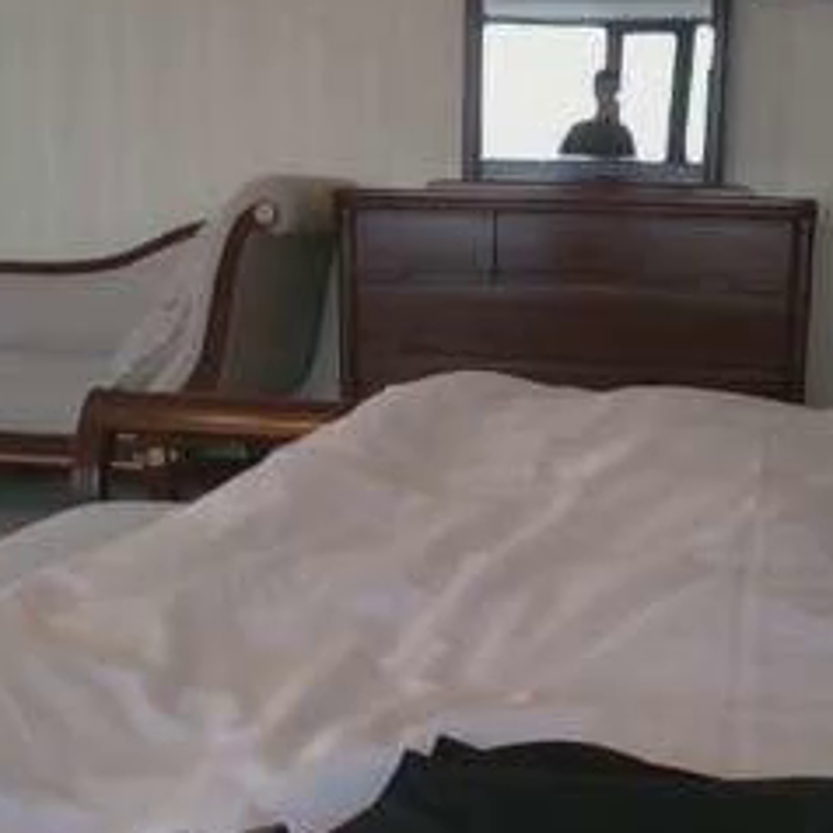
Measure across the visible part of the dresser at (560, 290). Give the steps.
Physical span ≈ 110.7 cm
Edges: (344, 290), (806, 290)
Apparent span = 806 − 344 = 462 px
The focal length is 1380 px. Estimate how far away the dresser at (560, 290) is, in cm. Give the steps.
Depth = focal length × physical span / apparent span = 1380 × 110.7 / 462 = 330.7 cm
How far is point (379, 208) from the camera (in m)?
3.311
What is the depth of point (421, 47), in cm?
364.9
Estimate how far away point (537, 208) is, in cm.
325.0
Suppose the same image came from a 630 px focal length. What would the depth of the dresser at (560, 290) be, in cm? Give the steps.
Depth = focal length × physical span / apparent span = 630 × 110.7 / 462 = 151.0 cm
